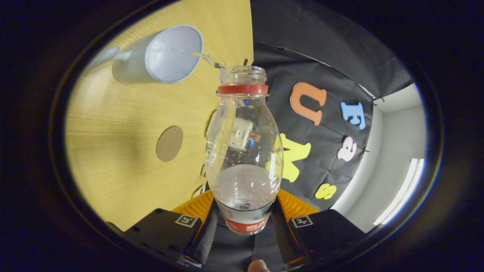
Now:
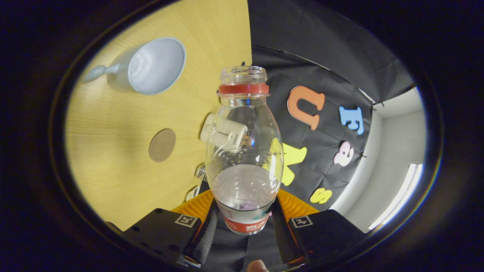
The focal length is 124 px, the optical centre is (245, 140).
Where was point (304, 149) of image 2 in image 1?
[308, 144]
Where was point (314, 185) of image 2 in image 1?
[319, 181]
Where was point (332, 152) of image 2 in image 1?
[335, 147]
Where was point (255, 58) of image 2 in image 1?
[257, 55]
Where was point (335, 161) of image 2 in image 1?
[339, 156]
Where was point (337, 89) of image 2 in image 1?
[338, 85]
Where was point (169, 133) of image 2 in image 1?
[177, 130]
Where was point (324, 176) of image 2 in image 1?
[328, 171]
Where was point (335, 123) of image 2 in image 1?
[338, 118]
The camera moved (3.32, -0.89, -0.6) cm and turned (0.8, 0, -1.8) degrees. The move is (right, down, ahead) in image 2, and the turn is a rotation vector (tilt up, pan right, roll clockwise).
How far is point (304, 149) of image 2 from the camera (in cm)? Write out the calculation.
Match in image 1: (308, 144)
Lens distortion: too large to triangulate
Depth ≈ 86.5 cm
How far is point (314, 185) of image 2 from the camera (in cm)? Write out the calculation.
Match in image 1: (319, 181)
Lens distortion: too large to triangulate
Depth ≈ 92.3 cm
